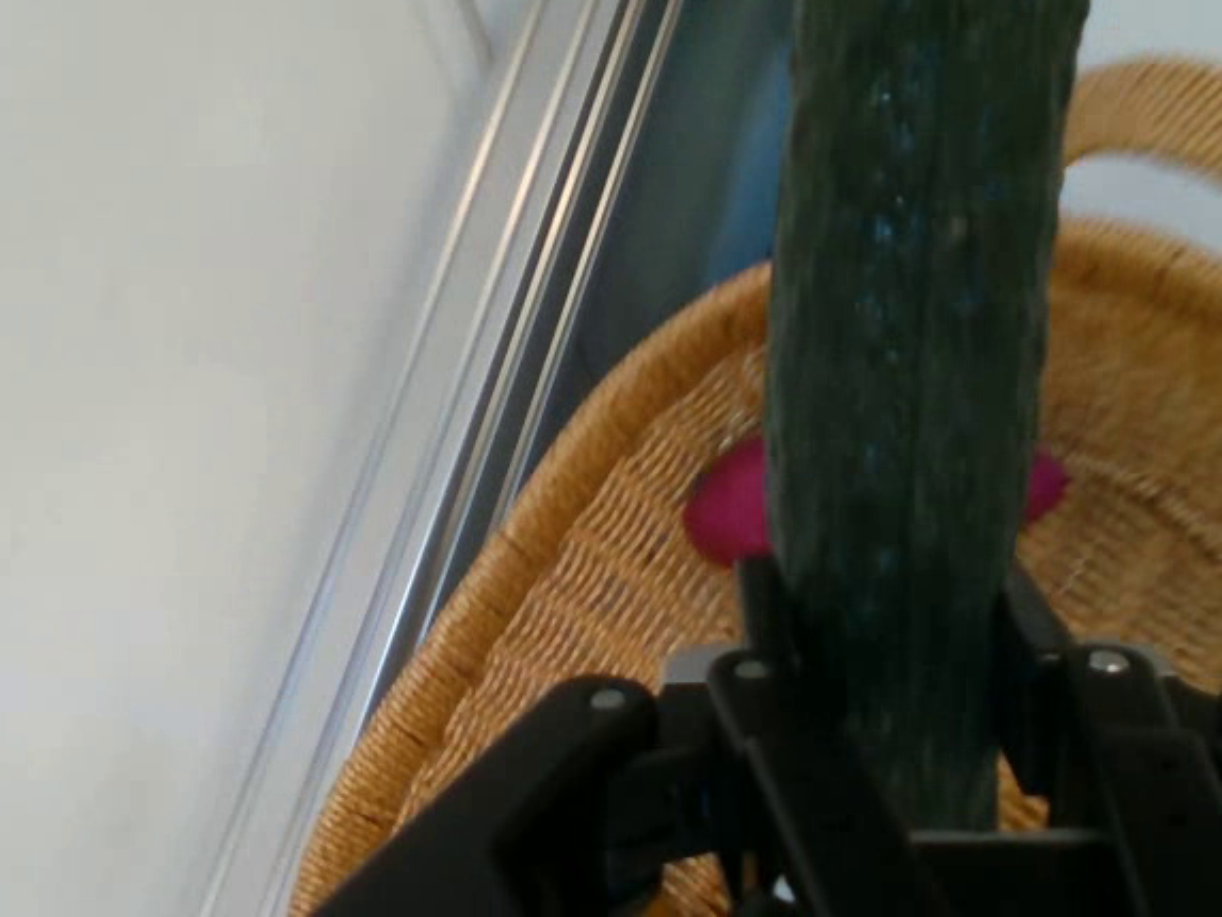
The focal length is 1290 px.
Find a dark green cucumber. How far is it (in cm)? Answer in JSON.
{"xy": [943, 1], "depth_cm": 13.2}
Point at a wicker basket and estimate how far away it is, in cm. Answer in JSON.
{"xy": [1180, 544], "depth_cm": 36.8}
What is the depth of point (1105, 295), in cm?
35.4
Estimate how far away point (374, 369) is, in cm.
56.8
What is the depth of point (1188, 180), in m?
0.43
